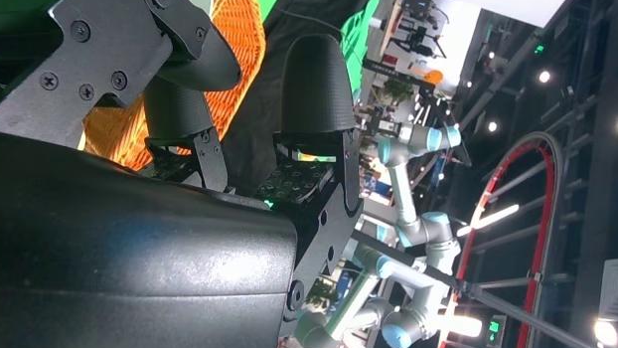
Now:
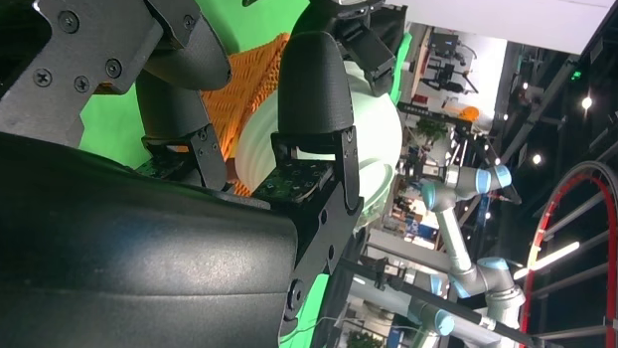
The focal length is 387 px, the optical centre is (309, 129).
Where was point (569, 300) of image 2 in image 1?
[503, 256]
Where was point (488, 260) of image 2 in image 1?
[432, 214]
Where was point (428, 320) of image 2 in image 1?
[370, 264]
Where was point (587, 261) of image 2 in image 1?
[523, 222]
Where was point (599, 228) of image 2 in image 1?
[538, 193]
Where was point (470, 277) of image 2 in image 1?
[414, 229]
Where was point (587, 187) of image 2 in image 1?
[533, 156]
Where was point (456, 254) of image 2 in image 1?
[403, 207]
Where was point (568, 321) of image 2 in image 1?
[499, 274]
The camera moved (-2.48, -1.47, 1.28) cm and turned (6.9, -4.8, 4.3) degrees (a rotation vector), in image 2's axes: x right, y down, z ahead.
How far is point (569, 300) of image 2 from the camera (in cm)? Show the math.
In image 1: (503, 256)
Lens distortion: small
Without the rotation = (503, 256) rotated by (-6.9, 4.8, -4.3) degrees = (568, 300)
Disparity in x = 568 - 569 = -1 px, too small to triangulate
Depth ≈ 445.3 cm
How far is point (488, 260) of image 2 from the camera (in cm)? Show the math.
In image 1: (432, 214)
Lens distortion: small
Without the rotation = (432, 214) rotated by (-6.9, 4.8, -4.3) degrees = (482, 257)
Disparity in x = 482 - 488 = -6 px, too small to triangulate
Depth ≈ 160.0 cm
